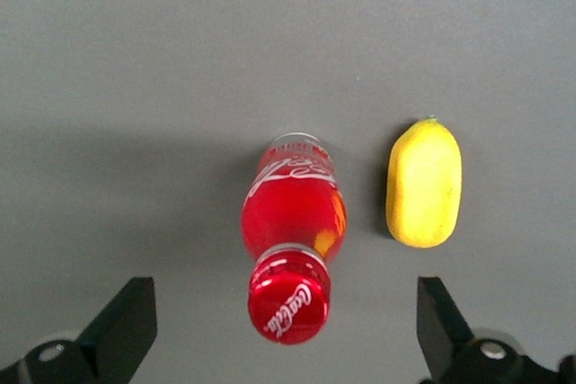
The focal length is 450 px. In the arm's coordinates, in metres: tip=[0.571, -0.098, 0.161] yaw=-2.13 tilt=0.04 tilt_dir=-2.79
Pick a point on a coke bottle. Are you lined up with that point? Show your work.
Coke bottle: pixel (291, 225)
Where the gripper would land: (281, 285)
Gap right in the image ≈ 0.004 m
Gap up in the image ≈ 0.013 m
Image right, in the arm's axes = (cos(yaw), sin(yaw)) = (cos(-2.13), sin(-2.13)) = (-0.531, -0.848)
Image up, in the arm's axes = (-sin(yaw), cos(yaw)) = (0.848, -0.531)
Move = gap right · image right + gap up · image up = 0.004 · (-0.531, -0.848) + 0.013 · (0.848, -0.531) = (0.009, -0.010) m
New position = tip + move = (0.571, -0.098) + (0.009, -0.010) = (0.580, -0.108) m
Distance to move = √(0.009² + (-0.010)²) = 0.013 m
Lined up (within 0.02 m)? 0.013 < 0.02, so yes
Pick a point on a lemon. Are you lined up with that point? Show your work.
Lemon: pixel (424, 181)
Where the gripper would land: (281, 285)
Gap right in the image ≈ 0.085 m
Gap up in the image ≈ 0.002 m
Image right, in the arm's axes = (cos(yaw), sin(yaw)) = (cos(-2.13), sin(-2.13)) = (-0.531, -0.848)
Image up, in the arm's axes = (-sin(yaw), cos(yaw)) = (0.848, -0.531)
Move = gap right · image right + gap up · image up = 0.085 · (-0.531, -0.848) + 0.002 · (0.848, -0.531) = (-0.043, -0.073) m
New position = tip + move = (0.571, -0.098) + (-0.043, -0.073) = (0.528, -0.171) m
Distance to move = √((-0.043)² + (-0.073)²) = 0.085 m
Lined up (within 0.02 m)? 0.085 ≥ 0.02, so no
